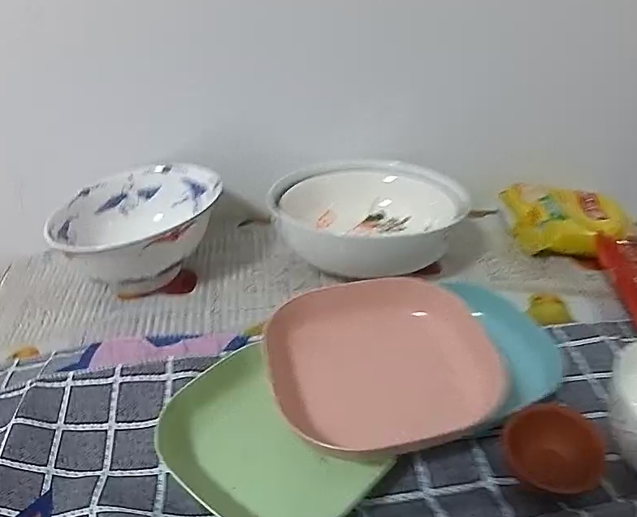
[request] depth from camera for the big white bowl seen at (370, 223)
[A] 5 inches
[B] 46 inches
[C] 10 inches
[D] 22 inches
[reply] [D]
[request] i need the depth for the green plate seen at (262, 455)
[A] 4 inches
[B] 22 inches
[C] 12 inches
[D] 6 inches
[reply] [C]
[request] How far off is the blue plate seen at (519, 346) from whoever took this picture?
[A] 59 inches
[B] 15 inches
[C] 30 inches
[reply] [B]
[request] What distance separates the blue-patterned bowl seen at (132, 228) from the camera?
[A] 97 inches
[B] 35 inches
[C] 21 inches
[D] 58 inches
[reply] [C]
